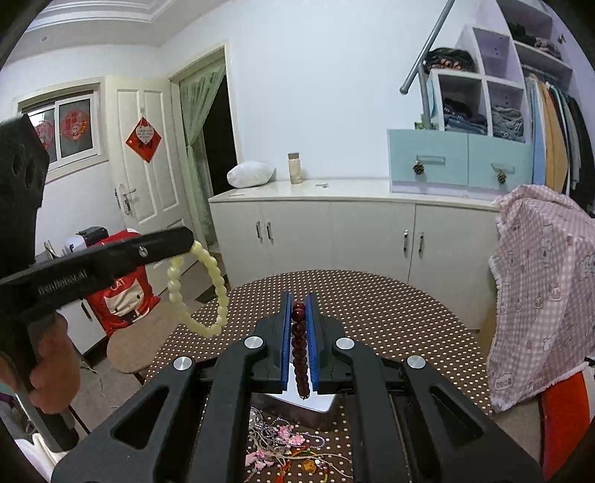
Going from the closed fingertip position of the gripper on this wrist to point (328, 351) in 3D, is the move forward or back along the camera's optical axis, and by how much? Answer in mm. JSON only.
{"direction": "back", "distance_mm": 54}

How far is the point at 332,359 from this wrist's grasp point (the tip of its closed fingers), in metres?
0.06

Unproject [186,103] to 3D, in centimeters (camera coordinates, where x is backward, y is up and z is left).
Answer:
(-180.2, 139.9, 111.4)

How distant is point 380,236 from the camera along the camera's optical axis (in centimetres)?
96.0

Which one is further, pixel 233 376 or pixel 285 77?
pixel 285 77

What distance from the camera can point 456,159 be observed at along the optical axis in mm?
759

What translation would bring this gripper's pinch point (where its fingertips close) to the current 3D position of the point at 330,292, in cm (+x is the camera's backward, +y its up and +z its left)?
(-34.7, -7.1, -6.9)

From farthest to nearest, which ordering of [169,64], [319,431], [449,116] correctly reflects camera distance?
[169,64]
[449,116]
[319,431]

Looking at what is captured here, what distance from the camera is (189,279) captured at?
194.5 centimetres

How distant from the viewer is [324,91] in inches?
47.22

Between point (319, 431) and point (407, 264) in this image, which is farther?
point (407, 264)

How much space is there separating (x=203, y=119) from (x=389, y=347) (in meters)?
2.25

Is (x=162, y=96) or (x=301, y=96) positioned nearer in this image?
(x=301, y=96)

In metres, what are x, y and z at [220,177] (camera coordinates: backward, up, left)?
(-2.356, 0.712, 0.845)

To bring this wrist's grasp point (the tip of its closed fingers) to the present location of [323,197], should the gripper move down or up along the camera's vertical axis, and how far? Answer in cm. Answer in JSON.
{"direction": "up", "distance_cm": 23.7}

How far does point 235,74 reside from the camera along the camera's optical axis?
136.5cm

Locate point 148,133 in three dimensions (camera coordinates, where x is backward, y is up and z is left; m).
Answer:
(-1.509, 0.933, 1.284)

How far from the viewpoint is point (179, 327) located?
16.01 inches

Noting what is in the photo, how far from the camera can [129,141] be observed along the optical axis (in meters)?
1.33

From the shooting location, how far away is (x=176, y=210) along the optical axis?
1975 mm

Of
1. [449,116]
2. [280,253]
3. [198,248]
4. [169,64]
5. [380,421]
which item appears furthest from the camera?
[169,64]

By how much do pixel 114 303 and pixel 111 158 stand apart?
1.15 m

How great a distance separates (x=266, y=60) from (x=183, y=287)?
1.95 m

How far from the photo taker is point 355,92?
1.13m

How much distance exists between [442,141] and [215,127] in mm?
2128

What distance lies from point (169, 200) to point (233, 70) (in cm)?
127.2

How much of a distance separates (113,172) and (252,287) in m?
1.57
